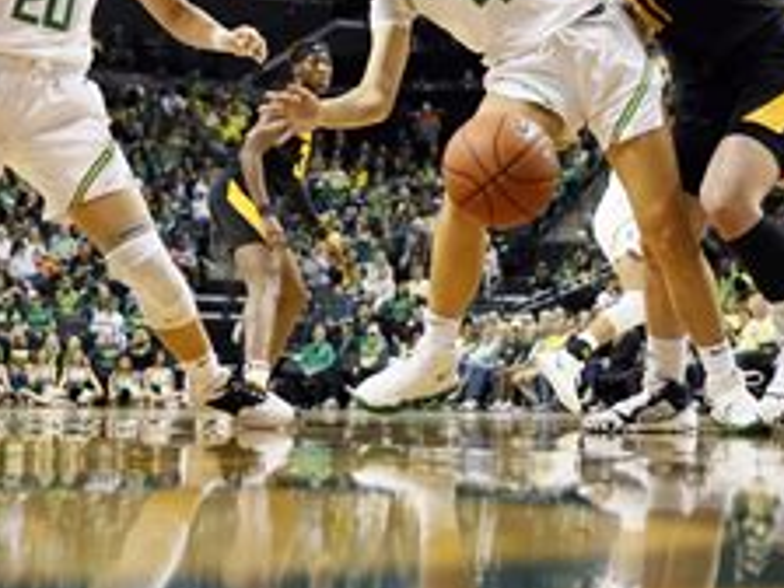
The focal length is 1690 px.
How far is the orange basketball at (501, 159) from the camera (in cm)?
418.8
